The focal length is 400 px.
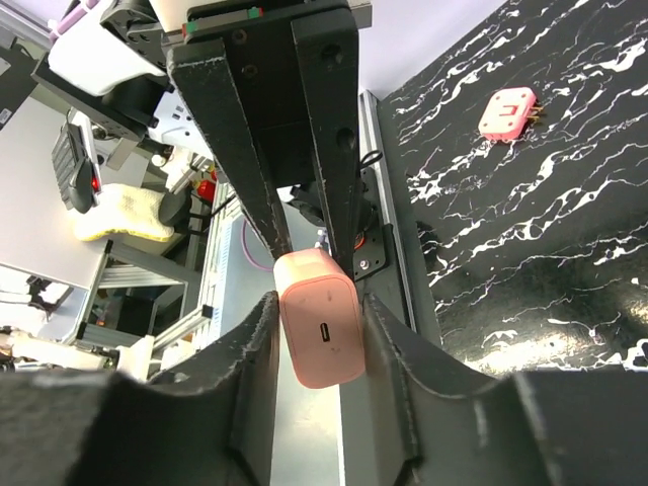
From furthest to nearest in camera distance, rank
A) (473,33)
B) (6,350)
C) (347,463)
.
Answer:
(6,350) → (473,33) → (347,463)

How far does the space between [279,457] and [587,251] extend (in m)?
0.479

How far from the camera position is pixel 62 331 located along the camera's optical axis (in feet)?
7.779

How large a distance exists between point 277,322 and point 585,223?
1.281 ft

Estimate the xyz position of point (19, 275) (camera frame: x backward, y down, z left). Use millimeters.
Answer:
(-2597, 190, 2043)

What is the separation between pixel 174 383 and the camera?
66 millimetres

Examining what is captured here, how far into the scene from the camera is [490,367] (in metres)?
0.406

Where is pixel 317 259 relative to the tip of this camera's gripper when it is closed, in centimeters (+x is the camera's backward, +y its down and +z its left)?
(-0.5, -1.5, 0.2)

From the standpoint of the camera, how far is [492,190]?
1.594 ft

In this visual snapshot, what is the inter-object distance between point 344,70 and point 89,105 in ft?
1.263

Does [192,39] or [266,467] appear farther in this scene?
[192,39]

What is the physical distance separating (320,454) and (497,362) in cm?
26.7

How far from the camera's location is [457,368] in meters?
0.077

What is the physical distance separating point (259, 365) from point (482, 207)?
0.456 m

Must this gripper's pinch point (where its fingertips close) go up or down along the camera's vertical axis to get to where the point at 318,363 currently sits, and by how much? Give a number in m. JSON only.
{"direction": "down", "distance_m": 0.022}

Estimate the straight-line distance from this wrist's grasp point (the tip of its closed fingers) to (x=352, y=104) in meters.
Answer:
0.074

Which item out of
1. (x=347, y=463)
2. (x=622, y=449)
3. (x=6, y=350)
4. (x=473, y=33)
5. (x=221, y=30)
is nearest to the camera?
(x=622, y=449)

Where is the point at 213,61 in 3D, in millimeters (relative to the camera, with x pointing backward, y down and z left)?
(-132, -62, 38)

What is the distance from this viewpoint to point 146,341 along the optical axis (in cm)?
107.2

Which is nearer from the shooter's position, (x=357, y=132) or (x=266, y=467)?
(x=266, y=467)

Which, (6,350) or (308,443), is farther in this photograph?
(6,350)

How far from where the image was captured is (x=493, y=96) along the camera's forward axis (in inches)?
20.55

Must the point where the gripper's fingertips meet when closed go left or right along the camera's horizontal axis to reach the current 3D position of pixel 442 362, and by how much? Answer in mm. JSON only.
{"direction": "right", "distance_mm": 25}

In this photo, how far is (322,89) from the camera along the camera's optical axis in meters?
0.144

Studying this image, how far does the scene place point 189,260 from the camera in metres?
2.602

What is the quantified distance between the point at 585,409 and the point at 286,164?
0.183 metres

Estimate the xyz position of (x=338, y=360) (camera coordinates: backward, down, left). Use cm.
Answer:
(-14.2, 4.1, -0.4)
